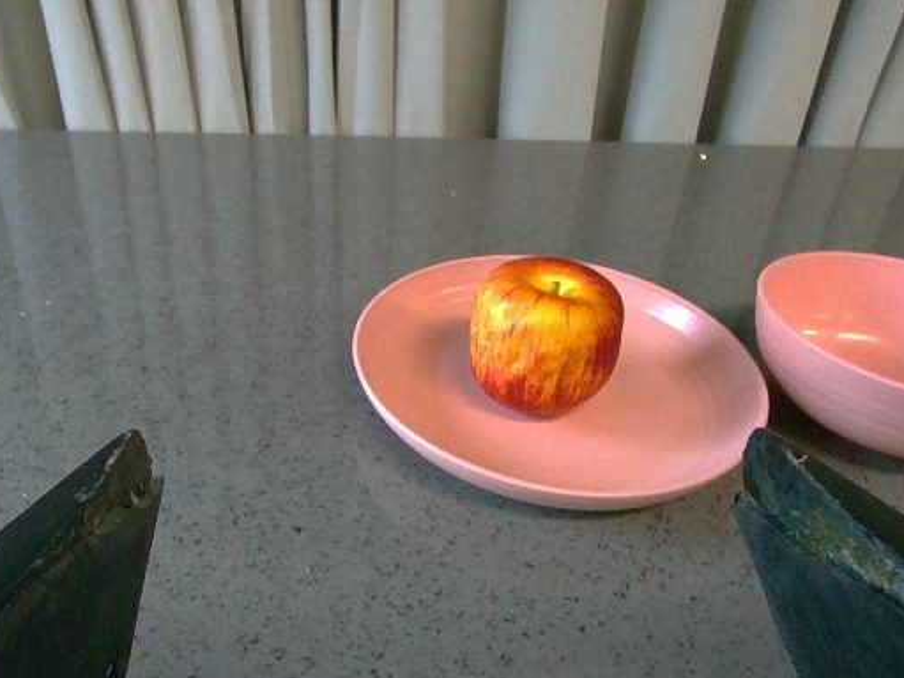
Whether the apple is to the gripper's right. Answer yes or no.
Yes.
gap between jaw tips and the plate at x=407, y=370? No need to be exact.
Approximately 258 mm.
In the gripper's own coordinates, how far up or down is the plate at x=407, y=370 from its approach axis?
145 mm down.
